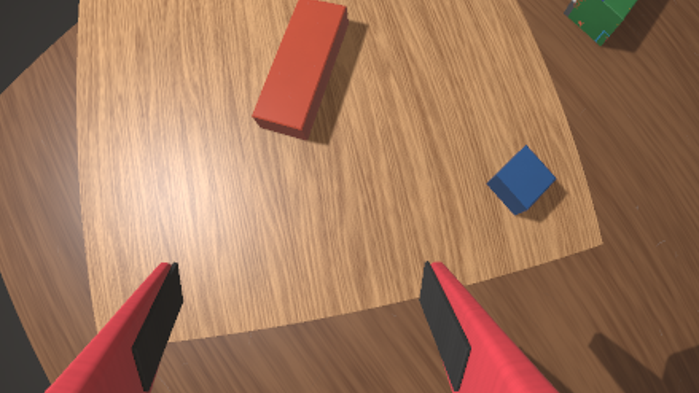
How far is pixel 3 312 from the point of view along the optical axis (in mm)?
1186

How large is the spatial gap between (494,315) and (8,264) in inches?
17.85

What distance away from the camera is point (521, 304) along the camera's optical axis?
0.319m

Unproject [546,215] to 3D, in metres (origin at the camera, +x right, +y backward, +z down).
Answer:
(0.158, -0.329, 0.016)

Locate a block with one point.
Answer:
(301,69)

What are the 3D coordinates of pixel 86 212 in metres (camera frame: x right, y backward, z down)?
(-0.237, -0.350, 0.016)

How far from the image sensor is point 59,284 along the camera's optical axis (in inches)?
13.40

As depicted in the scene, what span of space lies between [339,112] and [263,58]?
85 mm

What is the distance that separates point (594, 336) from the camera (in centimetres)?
31.0

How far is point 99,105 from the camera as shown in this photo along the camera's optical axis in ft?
1.207

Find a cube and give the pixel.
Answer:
(521, 180)

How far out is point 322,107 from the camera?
1.160 feet

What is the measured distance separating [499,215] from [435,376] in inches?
5.18

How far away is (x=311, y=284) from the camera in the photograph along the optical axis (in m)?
0.330

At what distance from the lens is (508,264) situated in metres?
0.324
